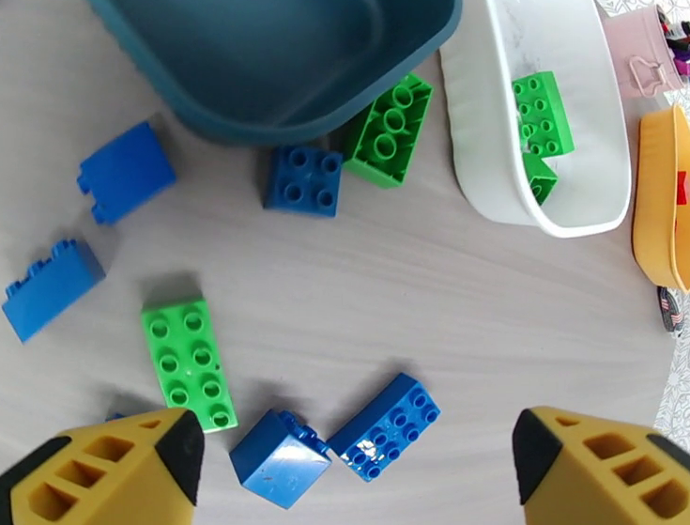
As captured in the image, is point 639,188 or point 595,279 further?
point 639,188

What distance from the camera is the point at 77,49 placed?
140mm

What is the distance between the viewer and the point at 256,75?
0.185m

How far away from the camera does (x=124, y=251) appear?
16.3 centimetres

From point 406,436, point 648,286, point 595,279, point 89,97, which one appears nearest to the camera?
point 89,97

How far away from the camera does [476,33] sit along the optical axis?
18.8 centimetres

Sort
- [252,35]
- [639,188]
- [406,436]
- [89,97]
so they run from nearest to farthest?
[89,97]
[252,35]
[406,436]
[639,188]

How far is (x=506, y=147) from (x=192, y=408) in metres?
0.199

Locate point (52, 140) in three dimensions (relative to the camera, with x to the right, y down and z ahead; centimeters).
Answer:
(-14.1, -5.7, 14.1)

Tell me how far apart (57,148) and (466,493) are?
1.207 ft

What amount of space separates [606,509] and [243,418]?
181 mm

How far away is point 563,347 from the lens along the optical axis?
32.2 cm

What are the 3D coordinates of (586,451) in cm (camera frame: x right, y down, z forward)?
(5.0, 3.9, 6.2)

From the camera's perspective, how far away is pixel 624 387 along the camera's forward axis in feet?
1.371

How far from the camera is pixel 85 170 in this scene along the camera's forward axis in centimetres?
13.9

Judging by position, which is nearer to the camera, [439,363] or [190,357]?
[190,357]

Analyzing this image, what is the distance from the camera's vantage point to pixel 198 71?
0.559ft

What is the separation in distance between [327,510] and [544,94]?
1.072 ft

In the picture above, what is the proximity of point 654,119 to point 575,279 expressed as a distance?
0.290m

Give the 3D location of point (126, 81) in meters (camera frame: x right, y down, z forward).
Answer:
(-0.108, -0.088, 0.156)

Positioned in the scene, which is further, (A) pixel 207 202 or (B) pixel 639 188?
(B) pixel 639 188

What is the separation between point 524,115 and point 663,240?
0.803 feet

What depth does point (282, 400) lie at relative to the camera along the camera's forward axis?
0.661 ft
